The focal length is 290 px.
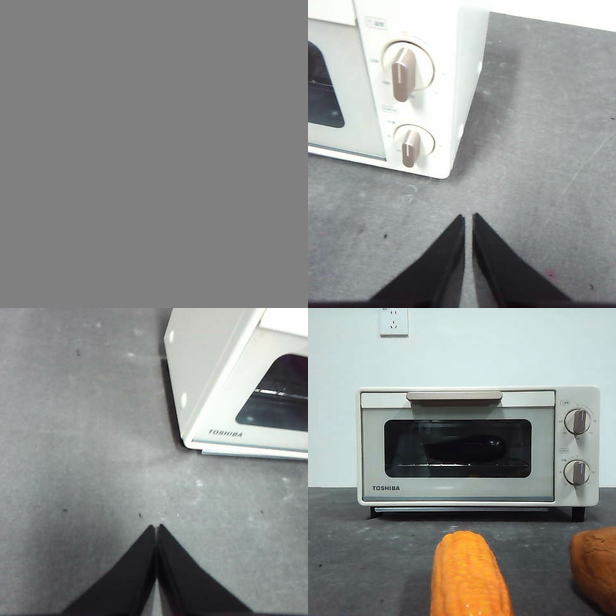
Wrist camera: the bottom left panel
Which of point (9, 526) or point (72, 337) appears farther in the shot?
point (72, 337)

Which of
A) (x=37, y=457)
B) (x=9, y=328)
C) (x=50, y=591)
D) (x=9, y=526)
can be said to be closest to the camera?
(x=50, y=591)

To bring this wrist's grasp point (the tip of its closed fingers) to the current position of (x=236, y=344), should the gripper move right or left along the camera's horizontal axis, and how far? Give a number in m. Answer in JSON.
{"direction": "right", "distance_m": 0.063}

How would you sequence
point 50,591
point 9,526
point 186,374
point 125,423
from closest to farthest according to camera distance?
point 50,591 → point 9,526 → point 186,374 → point 125,423

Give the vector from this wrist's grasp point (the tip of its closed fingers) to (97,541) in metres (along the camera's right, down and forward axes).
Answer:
(-0.055, 0.045, 0.153)

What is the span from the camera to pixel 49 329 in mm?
447

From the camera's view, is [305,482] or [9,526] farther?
[305,482]

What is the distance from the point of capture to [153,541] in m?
0.104

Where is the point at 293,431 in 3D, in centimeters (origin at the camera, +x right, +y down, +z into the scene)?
(15.9, -3.5, 33.4)

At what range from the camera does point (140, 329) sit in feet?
1.678

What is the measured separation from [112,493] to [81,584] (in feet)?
0.311

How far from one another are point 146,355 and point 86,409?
16.2 cm

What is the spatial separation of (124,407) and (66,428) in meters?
0.085

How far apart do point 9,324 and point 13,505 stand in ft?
0.970

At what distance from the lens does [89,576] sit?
256mm

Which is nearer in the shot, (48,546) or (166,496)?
(48,546)

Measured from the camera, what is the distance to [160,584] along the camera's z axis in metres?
0.104

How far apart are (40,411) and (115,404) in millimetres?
93

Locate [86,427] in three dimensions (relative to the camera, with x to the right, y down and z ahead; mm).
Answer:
(-82, -42, 353)

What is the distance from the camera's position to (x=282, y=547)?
1.064 feet

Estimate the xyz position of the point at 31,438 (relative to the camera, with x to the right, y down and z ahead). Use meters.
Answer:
(-0.135, -0.026, 0.324)

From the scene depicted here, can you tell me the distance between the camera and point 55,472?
0.308m

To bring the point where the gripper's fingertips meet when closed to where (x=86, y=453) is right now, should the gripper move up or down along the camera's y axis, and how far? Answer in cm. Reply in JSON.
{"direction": "up", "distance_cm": 4.0}

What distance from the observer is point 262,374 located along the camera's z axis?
25.8 cm

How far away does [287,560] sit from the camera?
0.315 metres

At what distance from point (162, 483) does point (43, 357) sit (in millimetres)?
245

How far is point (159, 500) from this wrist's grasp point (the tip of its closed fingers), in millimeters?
197
